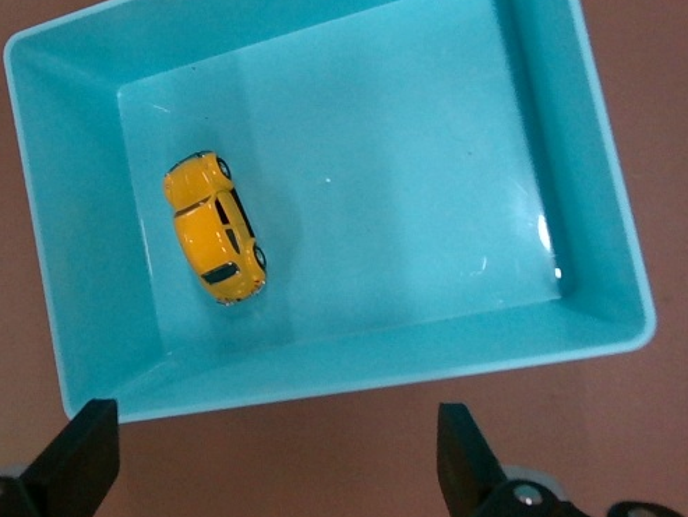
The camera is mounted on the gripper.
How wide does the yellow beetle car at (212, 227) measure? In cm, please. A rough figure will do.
It's about 5 cm across.

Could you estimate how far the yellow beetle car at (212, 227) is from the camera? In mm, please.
356 mm or so.

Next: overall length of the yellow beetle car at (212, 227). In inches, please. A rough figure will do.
Roughly 4 in.

